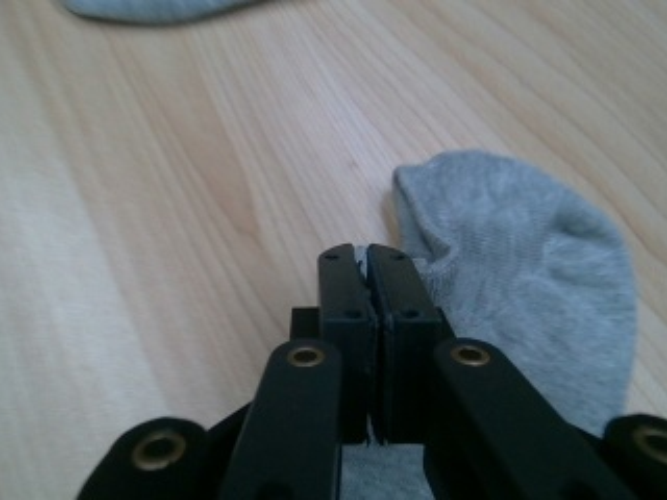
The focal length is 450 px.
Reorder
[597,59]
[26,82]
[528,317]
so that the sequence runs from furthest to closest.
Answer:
[597,59] > [26,82] > [528,317]

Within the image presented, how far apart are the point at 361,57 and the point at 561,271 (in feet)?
0.322

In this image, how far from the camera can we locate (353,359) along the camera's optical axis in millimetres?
78

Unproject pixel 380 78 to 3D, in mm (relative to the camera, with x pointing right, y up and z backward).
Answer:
(16, 60, -158)

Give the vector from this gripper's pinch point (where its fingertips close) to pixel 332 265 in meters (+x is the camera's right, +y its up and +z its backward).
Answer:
(-0.007, 0.003, 0.020)

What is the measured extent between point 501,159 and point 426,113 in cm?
3.1

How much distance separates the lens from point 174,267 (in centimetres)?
12.3

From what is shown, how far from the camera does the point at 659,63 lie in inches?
6.96

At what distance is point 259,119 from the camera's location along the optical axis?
145 millimetres

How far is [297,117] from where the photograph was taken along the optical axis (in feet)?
0.484

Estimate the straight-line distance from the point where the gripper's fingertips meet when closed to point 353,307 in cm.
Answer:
3.3

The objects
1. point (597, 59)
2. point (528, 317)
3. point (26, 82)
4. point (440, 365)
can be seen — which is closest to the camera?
point (440, 365)

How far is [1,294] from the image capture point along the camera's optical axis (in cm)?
11.5

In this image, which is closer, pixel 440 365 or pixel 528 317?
pixel 440 365

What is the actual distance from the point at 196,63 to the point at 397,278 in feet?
0.361

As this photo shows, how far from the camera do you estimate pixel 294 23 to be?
6.44 inches

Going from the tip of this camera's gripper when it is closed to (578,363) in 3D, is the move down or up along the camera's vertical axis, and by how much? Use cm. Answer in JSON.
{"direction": "down", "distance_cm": 2.0}

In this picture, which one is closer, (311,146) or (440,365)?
(440,365)

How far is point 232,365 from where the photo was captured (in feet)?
0.378

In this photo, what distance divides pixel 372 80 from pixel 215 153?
0.060 m

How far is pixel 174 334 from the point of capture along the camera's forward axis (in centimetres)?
11.7

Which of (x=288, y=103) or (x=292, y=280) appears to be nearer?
(x=292, y=280)

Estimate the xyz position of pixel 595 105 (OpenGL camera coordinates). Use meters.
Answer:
(0.094, 0.052, -0.164)

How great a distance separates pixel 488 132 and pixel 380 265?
8.6cm

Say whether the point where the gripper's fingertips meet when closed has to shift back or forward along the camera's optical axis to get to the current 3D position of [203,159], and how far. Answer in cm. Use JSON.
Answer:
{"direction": "forward", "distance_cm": 2.5}

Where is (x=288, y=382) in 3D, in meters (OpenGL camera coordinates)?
(-0.006, -0.018, -0.063)

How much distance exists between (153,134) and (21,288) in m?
0.057
